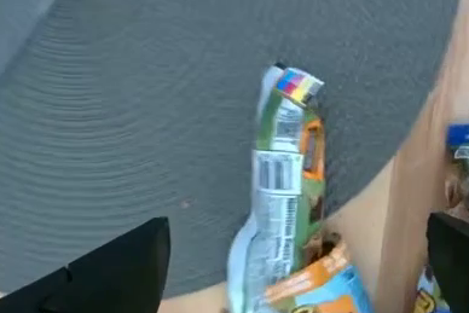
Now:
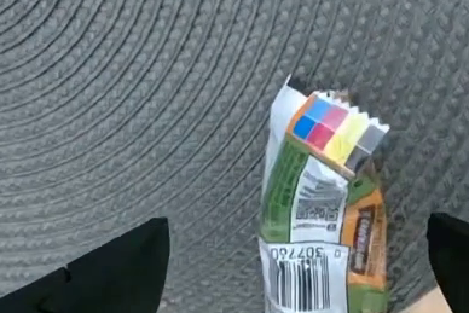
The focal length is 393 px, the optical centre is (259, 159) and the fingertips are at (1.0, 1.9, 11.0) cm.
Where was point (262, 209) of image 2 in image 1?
[254, 132]
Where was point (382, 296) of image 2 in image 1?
[321, 185]
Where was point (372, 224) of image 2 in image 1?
[317, 139]
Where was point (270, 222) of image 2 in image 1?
[260, 138]
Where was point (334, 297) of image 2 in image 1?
[294, 183]
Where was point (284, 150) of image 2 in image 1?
[270, 97]
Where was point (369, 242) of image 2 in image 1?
[314, 151]
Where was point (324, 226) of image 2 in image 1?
[290, 141]
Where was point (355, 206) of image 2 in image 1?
[307, 127]
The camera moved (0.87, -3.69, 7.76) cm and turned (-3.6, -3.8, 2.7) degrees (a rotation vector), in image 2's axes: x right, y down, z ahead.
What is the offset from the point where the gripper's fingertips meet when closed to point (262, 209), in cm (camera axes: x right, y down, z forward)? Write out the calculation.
Same point in image 1: (254, 132)
Lens distortion: small
With the camera's turn undone = (254, 132) rotated by (3.6, 3.8, -2.7) degrees = (278, 107)
Disparity in y = 107 − 209 = -102 px
Pixels from centre = 107 − 159 = -52 px
Depth = (focal length × move down − pixels from centre × move ahead) / disparity = (393 × (-3.69) − (-52) × 7.76) / (-102) = (-1450.17 − (-403.52)) / (-102) = -1046.65 / (-102) = 10.3 cm
Right of the camera = (x − centre x) × depth / focal length = (262 − 259) × 10.3 / 393 = 0.1 cm
Down from the camera = (y − centre y) × depth / focal length = (209 − 159) × 10.3 / 393 = 1.3 cm
From the fingertips = (right, down, depth) − fingertips = (0.1, 1.3, 10.3) − (1.0, 1.9, 11.0) = (-0.9, -0.6, -0.7) cm
Is that point where the fingertips would close? yes
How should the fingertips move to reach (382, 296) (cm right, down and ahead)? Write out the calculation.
Same point in image 1: (321, 185)
Lens distortion: small
With the camera's turn undone = (321, 185) rotated by (3.6, 3.8, -2.7) degrees = (348, 157)
Disparity in y = 157 − 296 = -139 px
Pixels from centre = 157 − 159 = -2 px
Depth = (focal length × move down − pixels from centre × move ahead) / disparity = (393 × (-3.69) − (-2) × 7.76) / (-139) = (-1450.17 − (-15.52)) / (-139) = -1434.65 / (-139) = 10.3 cm
Right of the camera = (x − centre x) × depth / focal length = (382 − 259) × 10.3 / 393 = 3.2 cm
Down from the camera = (y − centre y) × depth / focal length = (296 − 159) × 10.3 / 393 = 3.6 cm
From the fingertips = (right, down, depth) − fingertips = (3.2, 3.6, 10.3) − (1.0, 1.9, 11.0) = (2.2, 1.7, -0.7) cm
Is that point where the fingertips would close? maybe
